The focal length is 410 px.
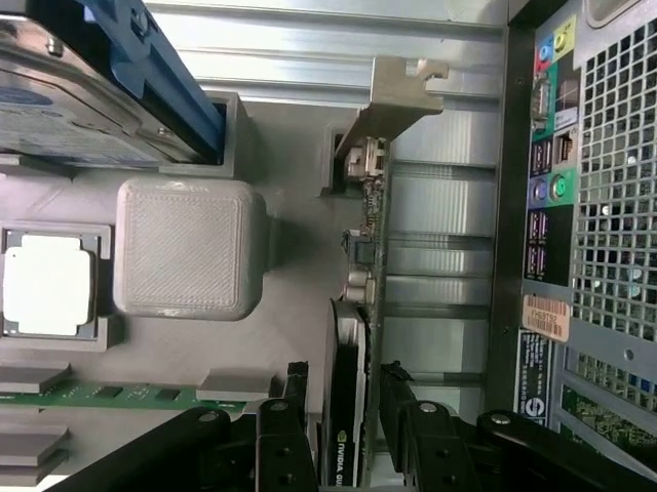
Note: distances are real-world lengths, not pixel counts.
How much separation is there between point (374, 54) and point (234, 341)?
178 mm

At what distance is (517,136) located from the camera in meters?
0.212

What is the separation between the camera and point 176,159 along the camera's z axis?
17.4cm

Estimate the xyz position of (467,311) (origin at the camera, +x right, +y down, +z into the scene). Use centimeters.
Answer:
(8.1, 3.5, 23.2)

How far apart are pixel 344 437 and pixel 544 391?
0.428ft

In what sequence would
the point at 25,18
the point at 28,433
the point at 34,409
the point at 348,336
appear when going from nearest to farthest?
the point at 25,18, the point at 348,336, the point at 34,409, the point at 28,433

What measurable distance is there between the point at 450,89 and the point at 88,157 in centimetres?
19.0

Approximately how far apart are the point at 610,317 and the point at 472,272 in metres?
0.084

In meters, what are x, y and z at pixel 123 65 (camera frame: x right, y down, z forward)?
(-0.047, -0.042, 0.091)

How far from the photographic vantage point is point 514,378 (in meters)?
0.217

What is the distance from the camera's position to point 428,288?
0.231 meters

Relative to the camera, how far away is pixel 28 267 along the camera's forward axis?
201mm

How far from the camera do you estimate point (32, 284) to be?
0.657ft

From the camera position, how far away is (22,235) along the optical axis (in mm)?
203

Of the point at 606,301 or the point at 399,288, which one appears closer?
the point at 606,301

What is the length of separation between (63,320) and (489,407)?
0.749 feet

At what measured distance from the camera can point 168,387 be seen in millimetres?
215

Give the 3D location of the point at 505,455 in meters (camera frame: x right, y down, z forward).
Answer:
(0.041, 0.047, 0.092)

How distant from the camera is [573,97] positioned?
0.587 feet

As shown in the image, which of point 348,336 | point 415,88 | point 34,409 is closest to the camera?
point 415,88

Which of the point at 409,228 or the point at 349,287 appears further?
the point at 409,228

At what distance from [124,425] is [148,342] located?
4.7 centimetres
